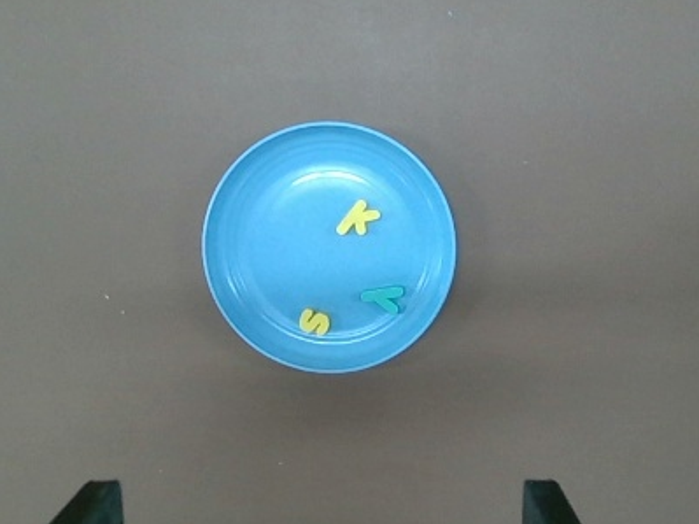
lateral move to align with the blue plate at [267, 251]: 7.1 cm to the left
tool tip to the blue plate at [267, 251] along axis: 38.5 cm
